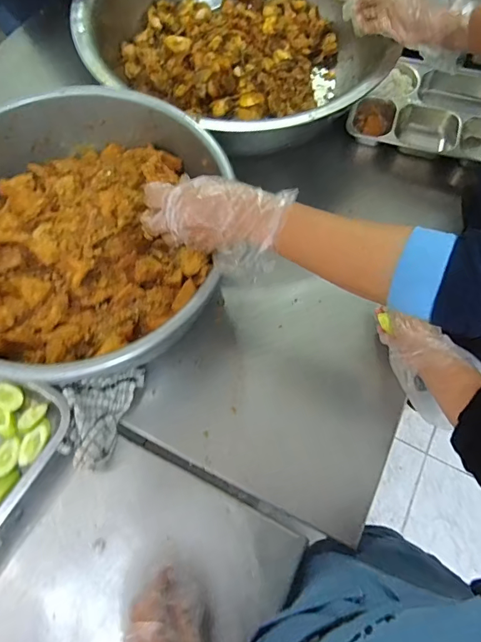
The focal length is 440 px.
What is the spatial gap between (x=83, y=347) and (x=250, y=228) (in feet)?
0.941

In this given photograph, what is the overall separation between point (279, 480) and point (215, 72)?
0.691 metres

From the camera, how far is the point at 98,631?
549 millimetres

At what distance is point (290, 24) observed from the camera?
2.793ft

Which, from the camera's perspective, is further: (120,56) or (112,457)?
(120,56)

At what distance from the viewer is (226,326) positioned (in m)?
0.683

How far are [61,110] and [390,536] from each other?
0.824m

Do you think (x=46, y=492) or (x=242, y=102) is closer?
(x=46, y=492)

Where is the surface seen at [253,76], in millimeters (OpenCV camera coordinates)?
(24, -449, 766)

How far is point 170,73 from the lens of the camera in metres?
0.771

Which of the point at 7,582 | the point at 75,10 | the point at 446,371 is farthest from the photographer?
the point at 75,10

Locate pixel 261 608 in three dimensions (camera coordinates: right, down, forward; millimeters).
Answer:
(26, 345, 557)

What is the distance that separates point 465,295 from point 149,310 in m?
0.381

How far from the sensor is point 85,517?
0.589 m

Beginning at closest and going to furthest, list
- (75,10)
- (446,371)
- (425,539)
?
1. (446,371)
2. (75,10)
3. (425,539)

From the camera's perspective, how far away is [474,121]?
0.757 m

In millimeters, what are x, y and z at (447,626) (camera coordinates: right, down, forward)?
(121, 176, 267)

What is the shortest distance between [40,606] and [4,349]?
0.310 metres

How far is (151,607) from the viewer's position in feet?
1.524

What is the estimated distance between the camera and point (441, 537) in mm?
1311

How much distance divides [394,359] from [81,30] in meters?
0.720

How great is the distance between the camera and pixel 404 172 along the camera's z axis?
0.805 m

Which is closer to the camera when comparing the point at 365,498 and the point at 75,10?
the point at 365,498
